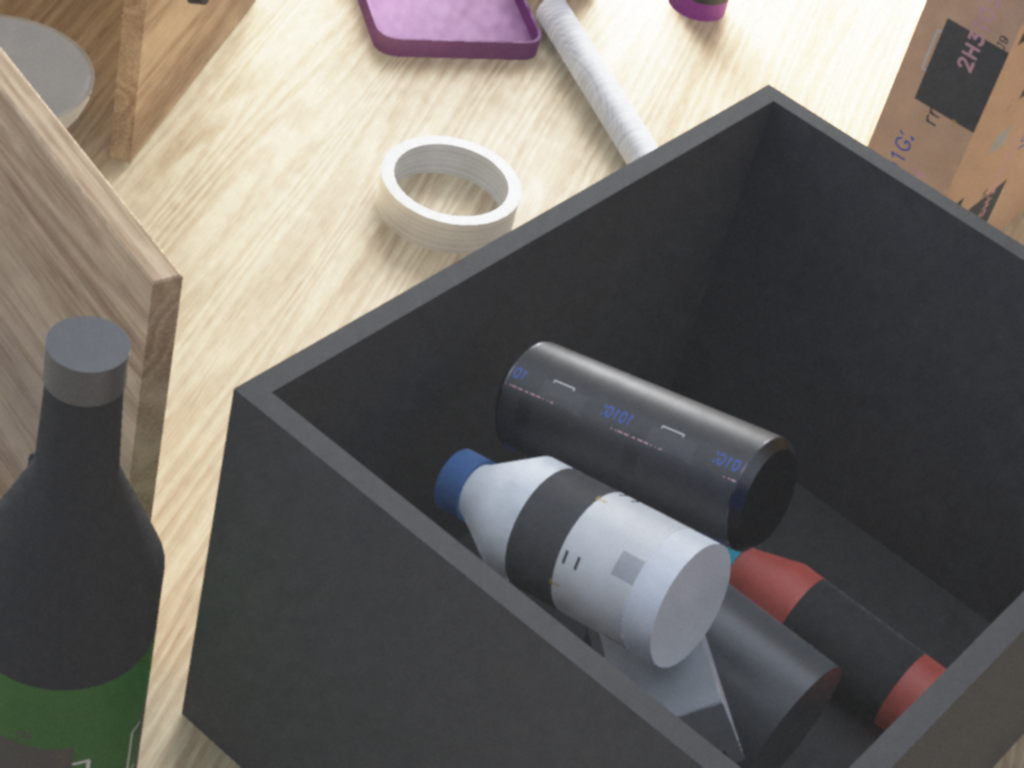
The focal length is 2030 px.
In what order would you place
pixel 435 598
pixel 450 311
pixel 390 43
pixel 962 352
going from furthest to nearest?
1. pixel 390 43
2. pixel 962 352
3. pixel 450 311
4. pixel 435 598

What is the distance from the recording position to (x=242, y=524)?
2.889ft

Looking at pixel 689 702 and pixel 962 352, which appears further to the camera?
pixel 962 352

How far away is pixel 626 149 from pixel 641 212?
35.7 cm

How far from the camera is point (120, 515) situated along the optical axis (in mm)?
771

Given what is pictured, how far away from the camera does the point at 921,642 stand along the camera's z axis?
1.122 metres

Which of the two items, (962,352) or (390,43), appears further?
(390,43)

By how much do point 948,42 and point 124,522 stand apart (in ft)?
2.154

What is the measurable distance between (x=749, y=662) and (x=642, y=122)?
548 millimetres

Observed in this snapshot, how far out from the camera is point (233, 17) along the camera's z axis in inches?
55.36

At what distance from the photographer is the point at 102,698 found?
0.811 metres

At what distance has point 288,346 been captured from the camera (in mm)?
1195

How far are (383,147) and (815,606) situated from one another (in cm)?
47.2

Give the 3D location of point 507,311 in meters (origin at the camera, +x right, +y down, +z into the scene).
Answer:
(-0.002, -0.035, 0.981)

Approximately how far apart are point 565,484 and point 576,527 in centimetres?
2.5

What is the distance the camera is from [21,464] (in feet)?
3.280

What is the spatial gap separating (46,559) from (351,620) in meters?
0.146

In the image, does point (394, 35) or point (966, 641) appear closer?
point (966, 641)

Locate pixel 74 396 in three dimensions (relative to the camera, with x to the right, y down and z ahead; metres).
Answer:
(-0.156, 0.004, 0.722)

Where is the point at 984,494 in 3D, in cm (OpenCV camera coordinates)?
(25.9, 6.1, 110.9)

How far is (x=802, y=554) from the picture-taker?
115.4cm

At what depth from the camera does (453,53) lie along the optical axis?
1452mm

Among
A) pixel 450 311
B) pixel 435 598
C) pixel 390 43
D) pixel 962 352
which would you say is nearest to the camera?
pixel 435 598
